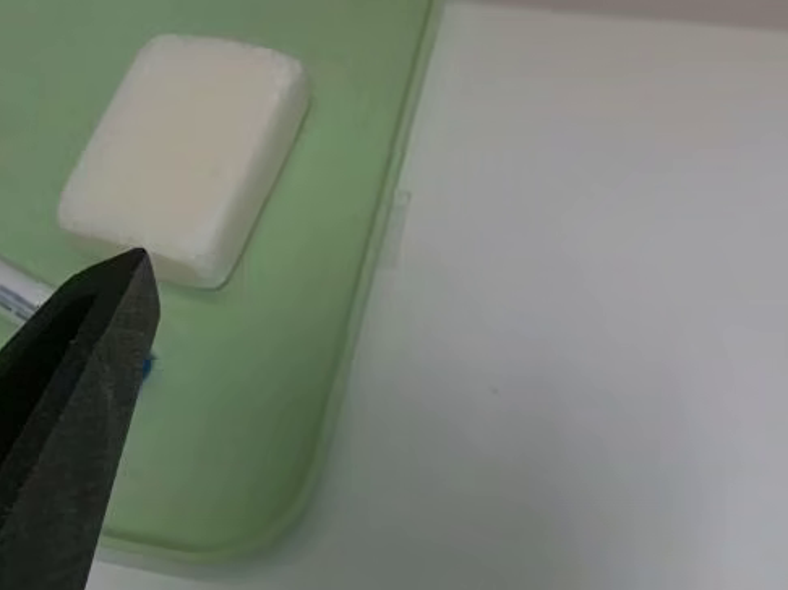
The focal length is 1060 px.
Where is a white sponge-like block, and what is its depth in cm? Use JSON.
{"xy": [169, 185], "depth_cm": 34.3}
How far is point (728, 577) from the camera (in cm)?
30.4
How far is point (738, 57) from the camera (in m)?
0.379
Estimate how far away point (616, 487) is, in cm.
31.8
